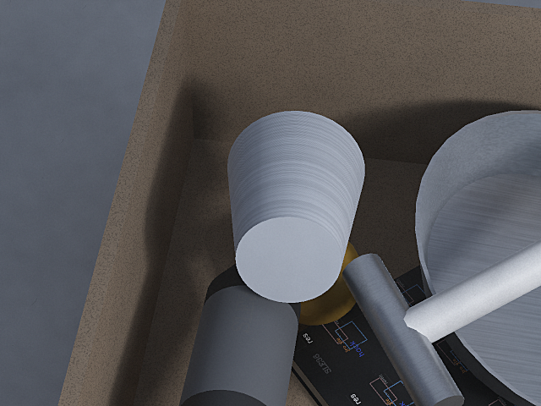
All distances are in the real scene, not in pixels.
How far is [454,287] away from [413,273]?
0.518 ft

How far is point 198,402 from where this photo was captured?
778 millimetres

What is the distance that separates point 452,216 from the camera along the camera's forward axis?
36.90 inches

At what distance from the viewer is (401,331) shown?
32.02 inches

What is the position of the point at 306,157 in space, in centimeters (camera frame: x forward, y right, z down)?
(83.6, 2.2, -2.8)

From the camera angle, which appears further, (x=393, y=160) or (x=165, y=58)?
(x=393, y=160)

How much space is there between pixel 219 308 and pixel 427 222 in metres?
0.161

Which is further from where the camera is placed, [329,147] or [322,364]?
[322,364]

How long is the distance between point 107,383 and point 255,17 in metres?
0.292

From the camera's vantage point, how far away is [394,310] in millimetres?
822

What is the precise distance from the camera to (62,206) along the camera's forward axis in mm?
1041

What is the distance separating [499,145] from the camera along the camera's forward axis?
95.6cm

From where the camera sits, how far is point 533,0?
3.890 ft

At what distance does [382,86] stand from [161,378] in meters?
0.268

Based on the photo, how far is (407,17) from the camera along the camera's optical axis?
0.946 metres

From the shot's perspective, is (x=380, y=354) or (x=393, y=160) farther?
(x=393, y=160)

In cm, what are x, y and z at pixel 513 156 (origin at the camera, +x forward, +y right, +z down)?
(96.8, 17.3, -3.3)
